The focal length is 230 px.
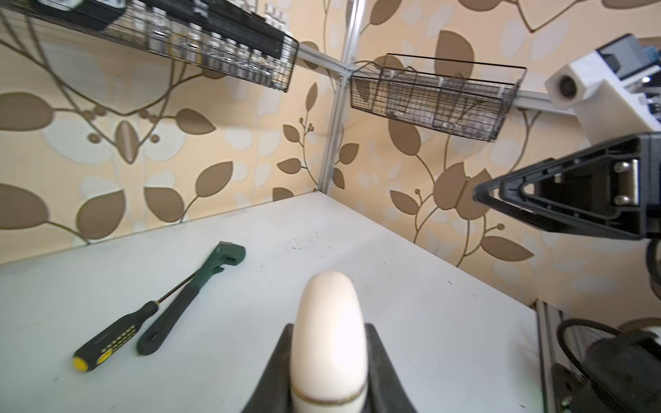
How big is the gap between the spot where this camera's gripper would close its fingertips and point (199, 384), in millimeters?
280

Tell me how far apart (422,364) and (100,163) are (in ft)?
2.109

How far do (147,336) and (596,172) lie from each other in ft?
1.581

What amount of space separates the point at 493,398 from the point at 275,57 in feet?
2.047

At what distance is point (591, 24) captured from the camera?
0.449 m

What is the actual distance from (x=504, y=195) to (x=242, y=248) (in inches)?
17.34

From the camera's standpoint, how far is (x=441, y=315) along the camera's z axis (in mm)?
458

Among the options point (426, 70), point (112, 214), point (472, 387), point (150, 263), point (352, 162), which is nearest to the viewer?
point (472, 387)

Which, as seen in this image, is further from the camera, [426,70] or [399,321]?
[426,70]

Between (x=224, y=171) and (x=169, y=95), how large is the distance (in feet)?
0.643

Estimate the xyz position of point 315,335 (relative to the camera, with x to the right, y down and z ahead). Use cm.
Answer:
(-0.4, 3.4, 6.5)

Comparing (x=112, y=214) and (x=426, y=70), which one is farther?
(x=426, y=70)

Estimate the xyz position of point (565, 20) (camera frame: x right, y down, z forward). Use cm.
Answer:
(48.0, -35.3, 46.9)

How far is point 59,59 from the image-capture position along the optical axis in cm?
34.5

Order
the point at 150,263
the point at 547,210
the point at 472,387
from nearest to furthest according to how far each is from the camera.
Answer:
the point at 547,210
the point at 472,387
the point at 150,263

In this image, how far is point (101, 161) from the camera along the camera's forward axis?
420 mm

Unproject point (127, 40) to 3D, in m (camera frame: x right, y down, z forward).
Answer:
(-0.253, -0.193, 0.287)

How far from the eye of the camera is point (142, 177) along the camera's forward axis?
478 millimetres

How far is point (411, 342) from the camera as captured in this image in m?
0.388

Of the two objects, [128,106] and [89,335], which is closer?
[89,335]

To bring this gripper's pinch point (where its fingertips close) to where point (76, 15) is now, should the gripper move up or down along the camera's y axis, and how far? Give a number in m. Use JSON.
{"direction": "up", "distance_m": 0.244}

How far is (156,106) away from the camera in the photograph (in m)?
0.452

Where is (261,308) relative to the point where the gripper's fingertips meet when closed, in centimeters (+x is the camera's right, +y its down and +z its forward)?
(-11.4, 11.0, 29.2)

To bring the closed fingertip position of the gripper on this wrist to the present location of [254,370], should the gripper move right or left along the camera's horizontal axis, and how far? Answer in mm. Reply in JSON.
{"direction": "left", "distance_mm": 98}

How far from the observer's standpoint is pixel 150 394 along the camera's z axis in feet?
0.847

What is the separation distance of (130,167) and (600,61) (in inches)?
26.35

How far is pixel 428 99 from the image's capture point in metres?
0.618
